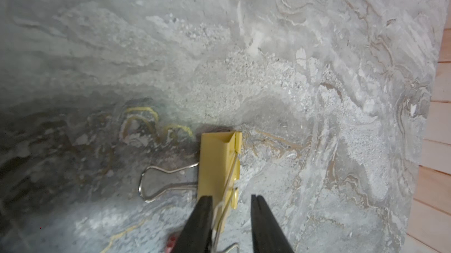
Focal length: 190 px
<question>How far does the yellow clip at (x=221, y=146) sit from the gripper fingertips?</question>
<answer>2.9 cm</answer>
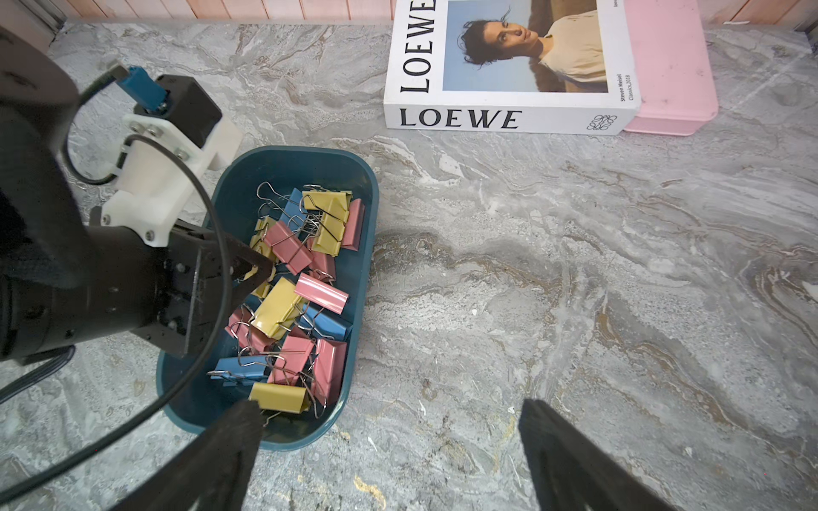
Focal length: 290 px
<question>How far does the book sit from the gripper fingertips?</question>
<answer>36.8 cm</answer>
